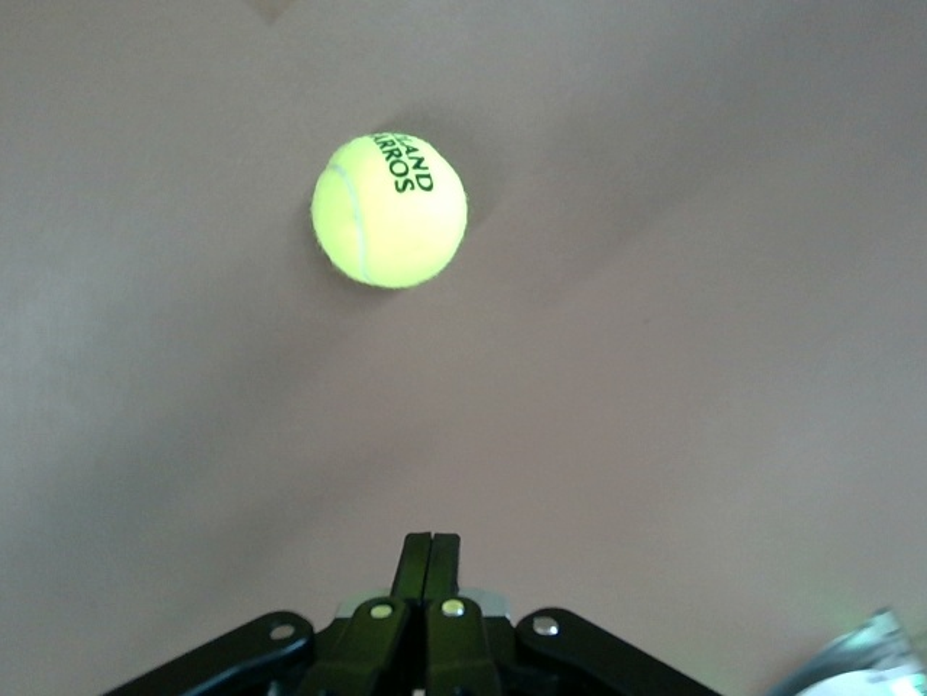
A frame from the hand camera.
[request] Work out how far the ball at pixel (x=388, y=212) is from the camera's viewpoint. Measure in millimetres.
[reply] 227 millimetres
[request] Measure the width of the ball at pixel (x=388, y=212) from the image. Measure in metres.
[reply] 0.066 metres
